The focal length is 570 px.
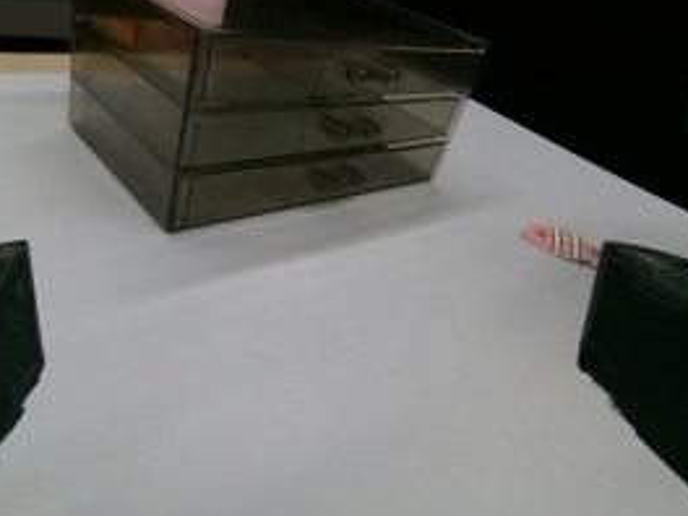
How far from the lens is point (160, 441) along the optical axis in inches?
7.47

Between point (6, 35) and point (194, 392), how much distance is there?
170.5cm

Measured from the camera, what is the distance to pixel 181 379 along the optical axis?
21.5 cm

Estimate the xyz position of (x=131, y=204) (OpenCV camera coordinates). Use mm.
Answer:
(-117, -30, 301)

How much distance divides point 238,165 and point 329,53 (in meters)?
0.08

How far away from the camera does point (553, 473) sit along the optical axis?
24.1 cm

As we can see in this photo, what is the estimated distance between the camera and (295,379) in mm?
235

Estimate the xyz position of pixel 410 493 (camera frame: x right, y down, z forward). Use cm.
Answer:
(2.3, 8.5, 20.8)

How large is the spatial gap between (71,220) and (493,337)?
0.741 feet

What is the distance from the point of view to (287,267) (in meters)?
0.30

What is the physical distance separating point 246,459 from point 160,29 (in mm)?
198

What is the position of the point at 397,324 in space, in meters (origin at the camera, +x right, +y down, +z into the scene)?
(0.026, 0.033, 0.288)

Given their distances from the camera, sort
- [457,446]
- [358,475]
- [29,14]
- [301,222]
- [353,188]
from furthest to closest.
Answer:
1. [29,14]
2. [353,188]
3. [301,222]
4. [457,446]
5. [358,475]

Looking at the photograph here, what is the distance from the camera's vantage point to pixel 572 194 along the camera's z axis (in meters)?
0.52

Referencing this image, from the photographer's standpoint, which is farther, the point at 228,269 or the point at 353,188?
the point at 353,188

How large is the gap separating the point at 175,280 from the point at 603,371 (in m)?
0.21

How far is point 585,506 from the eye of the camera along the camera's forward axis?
0.758 ft

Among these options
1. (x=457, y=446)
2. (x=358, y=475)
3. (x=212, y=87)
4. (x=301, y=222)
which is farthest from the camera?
(x=301, y=222)

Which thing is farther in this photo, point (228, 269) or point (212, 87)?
point (228, 269)

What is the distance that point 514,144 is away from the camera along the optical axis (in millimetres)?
594

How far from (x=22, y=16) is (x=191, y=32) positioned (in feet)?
5.33

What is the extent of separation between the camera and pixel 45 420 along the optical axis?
18.0 centimetres

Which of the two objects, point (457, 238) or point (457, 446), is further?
point (457, 238)
